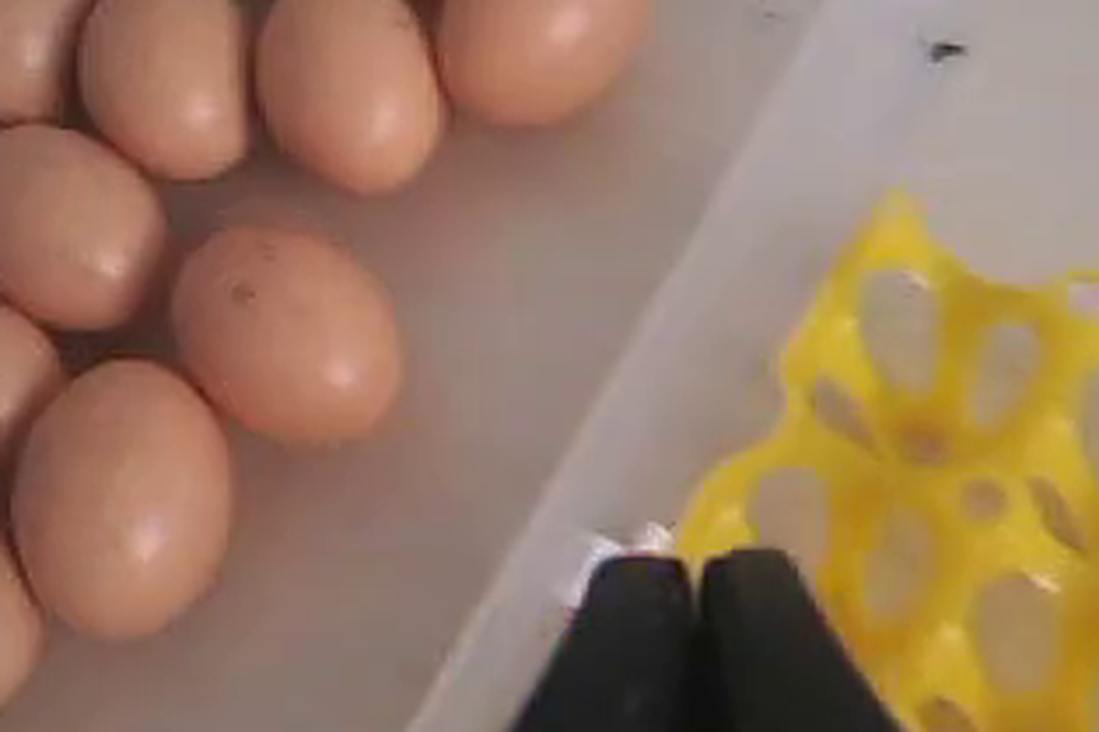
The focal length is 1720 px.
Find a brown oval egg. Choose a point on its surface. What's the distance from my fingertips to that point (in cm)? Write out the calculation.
Where the fingertips would meet: pixel (691, 688), depth ≈ 12.0 cm
Brown oval egg: pixel (127, 464), depth ≈ 34.2 cm
Forward = object depth - fingertip depth = 34.2 - 12.0 = 22.2 cm
Right of the fingertips ≈ -10.9 cm
Down from the fingertips ≈ 1.8 cm
Distance = √(forward² + right² + down²) = √(22.2² + (-10.9)² + 1.8²) = 24.8 cm
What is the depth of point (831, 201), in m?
0.394
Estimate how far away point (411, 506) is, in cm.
38.2
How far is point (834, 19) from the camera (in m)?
0.359
